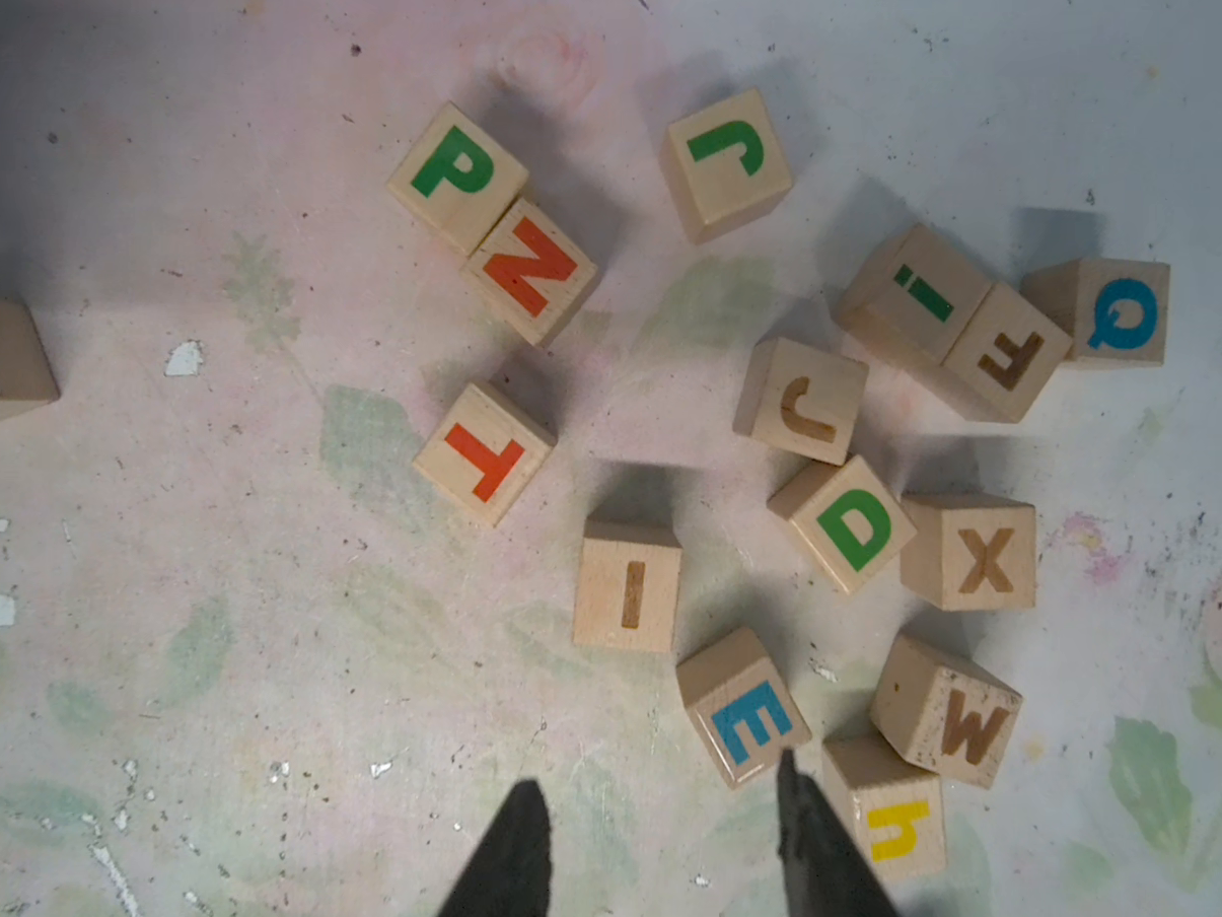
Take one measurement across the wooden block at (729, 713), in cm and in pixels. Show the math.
Actual size ~ 2.8 cm
Edges: (699, 731), (784, 682)
Size in pixels = sqrt((784 - 699)**2 + (731 - 682)**2) = 98 px
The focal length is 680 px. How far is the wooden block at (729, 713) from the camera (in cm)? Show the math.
Distance = focal length * actual size / size in pixels = 680 * 2.8 / 98 = 19.4 cm
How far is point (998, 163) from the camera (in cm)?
23.4
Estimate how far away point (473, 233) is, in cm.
19.4
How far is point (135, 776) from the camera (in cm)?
21.9
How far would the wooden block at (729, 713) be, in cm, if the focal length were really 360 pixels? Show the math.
Distance = focal length * actual size / size in pixels = 360 * 2.8 / 98 = 10.3 cm
